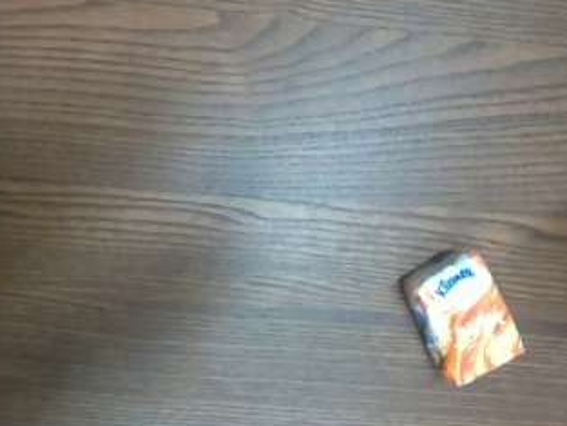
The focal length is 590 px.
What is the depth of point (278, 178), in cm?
39.6
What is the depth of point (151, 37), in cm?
39.0
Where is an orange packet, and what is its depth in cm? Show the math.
Position in the image: (464, 319)
Endpoints: (433, 259), (489, 371)
Size in pixels = sqrt((489 - 433)^2 + (371 - 259)^2) = 125 px
Real size ≈ 7.9 cm
Depth = focal length * real size / size in pixels = 590 * 7.9 / 125 = 37.3 cm
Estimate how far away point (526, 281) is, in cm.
41.1
